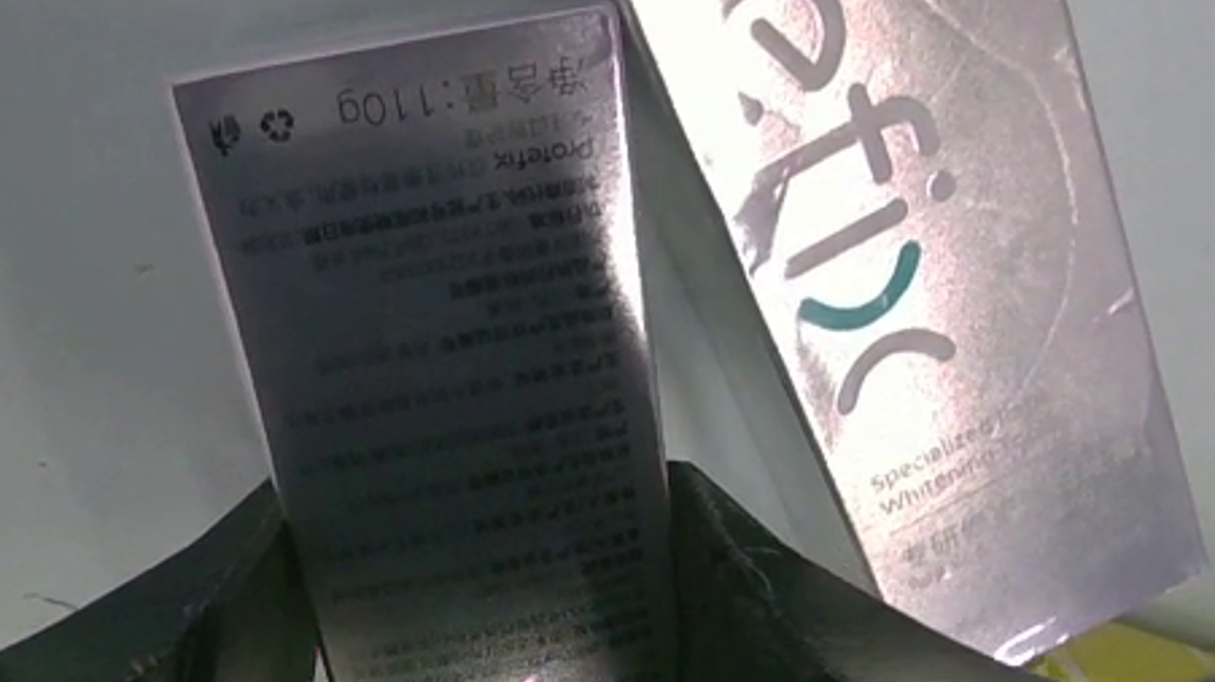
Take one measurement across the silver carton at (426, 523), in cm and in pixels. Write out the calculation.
Real size ≈ 4.1 cm
Edges: (295, 538), (665, 498)
Apparent size = √((665 − 295)² + (538 − 498)²) = 372 px
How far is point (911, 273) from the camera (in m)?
0.12
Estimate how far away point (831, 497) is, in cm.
12.9
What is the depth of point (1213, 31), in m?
0.15
